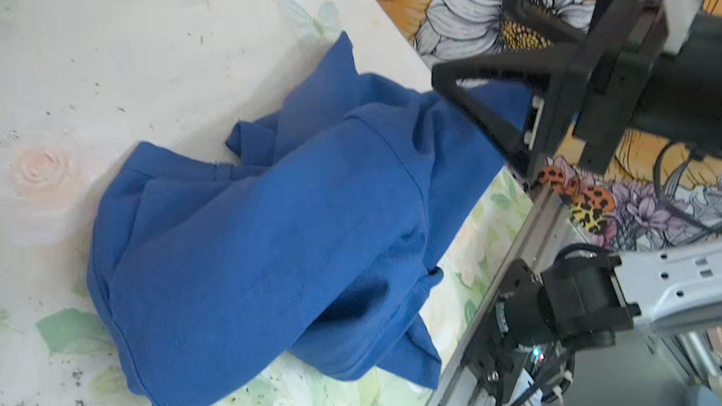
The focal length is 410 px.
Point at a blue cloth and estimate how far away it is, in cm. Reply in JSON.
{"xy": [264, 257], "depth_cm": 26.9}
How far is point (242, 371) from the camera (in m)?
0.270
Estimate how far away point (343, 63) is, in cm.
46.7
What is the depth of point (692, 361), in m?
0.746
